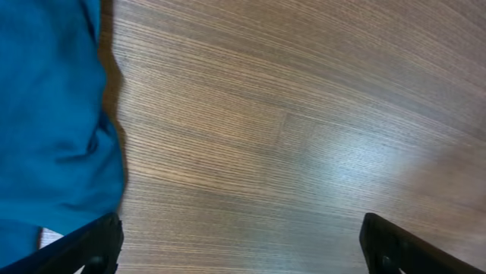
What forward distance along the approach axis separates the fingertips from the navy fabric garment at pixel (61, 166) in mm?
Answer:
Approx. 88 millimetres.
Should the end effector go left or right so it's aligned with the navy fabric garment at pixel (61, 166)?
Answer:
Left.
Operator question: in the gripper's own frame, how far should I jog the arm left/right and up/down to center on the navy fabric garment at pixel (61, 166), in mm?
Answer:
139 millimetres left, then 30 millimetres down.
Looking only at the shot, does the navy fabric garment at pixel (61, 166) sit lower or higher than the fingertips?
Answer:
Higher.
